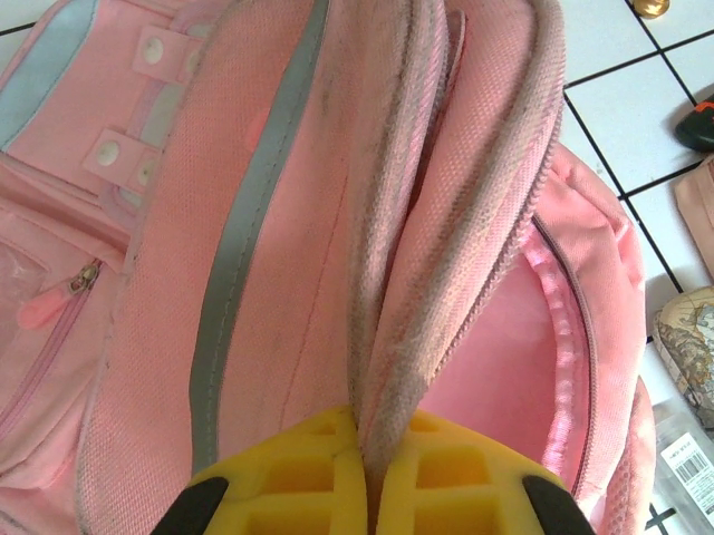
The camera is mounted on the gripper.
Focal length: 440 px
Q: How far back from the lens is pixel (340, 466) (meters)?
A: About 0.068 meters.
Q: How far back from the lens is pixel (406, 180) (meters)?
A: About 0.074 meters.
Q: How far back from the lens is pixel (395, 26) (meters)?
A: About 0.078 meters.
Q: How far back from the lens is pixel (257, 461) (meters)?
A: About 0.068 meters.
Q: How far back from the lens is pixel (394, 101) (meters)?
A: About 0.075 meters.
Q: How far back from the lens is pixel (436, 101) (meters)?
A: About 0.077 meters.
